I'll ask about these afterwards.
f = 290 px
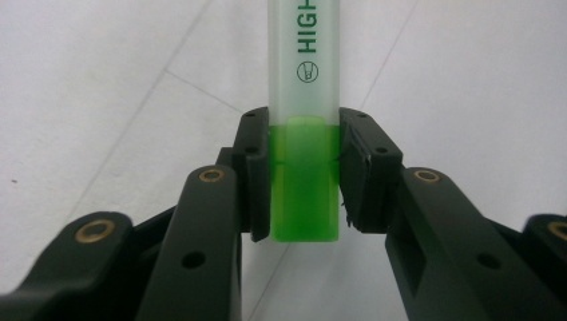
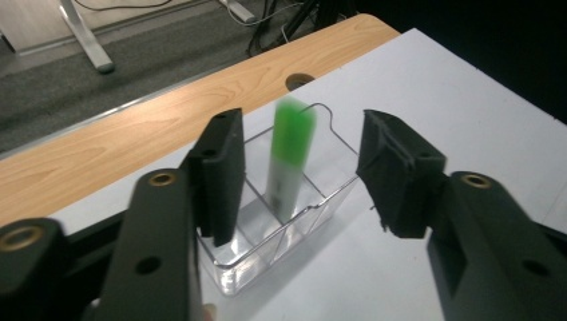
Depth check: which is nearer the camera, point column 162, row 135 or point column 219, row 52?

Point column 162, row 135.

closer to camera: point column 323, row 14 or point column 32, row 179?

Point column 32, row 179.

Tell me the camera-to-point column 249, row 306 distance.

9.0 inches.

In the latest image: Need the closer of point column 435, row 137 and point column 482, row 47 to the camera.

Point column 435, row 137.

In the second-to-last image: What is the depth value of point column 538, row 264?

2.5 inches.

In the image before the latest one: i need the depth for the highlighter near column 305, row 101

3.6 inches.

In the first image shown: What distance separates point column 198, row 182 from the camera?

2.9 inches.

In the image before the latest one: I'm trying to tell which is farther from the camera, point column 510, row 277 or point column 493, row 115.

Point column 493, row 115.

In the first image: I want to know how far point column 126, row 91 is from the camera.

5.4 inches.

